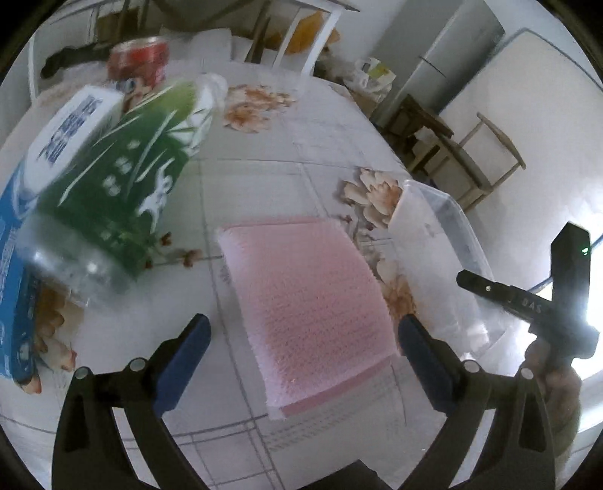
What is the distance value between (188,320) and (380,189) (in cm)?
22.9

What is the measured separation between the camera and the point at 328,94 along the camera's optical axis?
1.205 ft

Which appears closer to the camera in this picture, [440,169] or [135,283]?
[135,283]

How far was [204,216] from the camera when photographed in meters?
0.15

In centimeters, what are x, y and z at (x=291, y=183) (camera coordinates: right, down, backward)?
(-0.9, -6.2, -19.6)

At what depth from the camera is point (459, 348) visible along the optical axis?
0.18m

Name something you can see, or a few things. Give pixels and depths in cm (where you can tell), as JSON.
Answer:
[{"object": "flowered tablecloth", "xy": [260, 166], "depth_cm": 19.4}, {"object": "white fridge", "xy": [445, 53]}, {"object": "green-labelled plastic bottle", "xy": [124, 196], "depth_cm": 7.3}, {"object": "red can", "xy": [140, 64]}]

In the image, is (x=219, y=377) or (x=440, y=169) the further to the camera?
(x=440, y=169)

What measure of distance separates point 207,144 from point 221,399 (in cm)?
20.3

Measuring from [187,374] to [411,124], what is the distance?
1.53 m

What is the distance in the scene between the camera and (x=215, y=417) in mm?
91

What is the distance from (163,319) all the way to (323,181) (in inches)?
7.01

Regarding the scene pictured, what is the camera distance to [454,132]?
126.1 cm

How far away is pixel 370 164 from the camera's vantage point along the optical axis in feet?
0.88

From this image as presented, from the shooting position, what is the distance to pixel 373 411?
121 millimetres

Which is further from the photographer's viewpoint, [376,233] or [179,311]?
[376,233]

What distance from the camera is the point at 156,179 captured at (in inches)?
3.75

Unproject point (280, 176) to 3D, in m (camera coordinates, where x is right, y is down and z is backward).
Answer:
(-0.018, -0.068, -0.196)
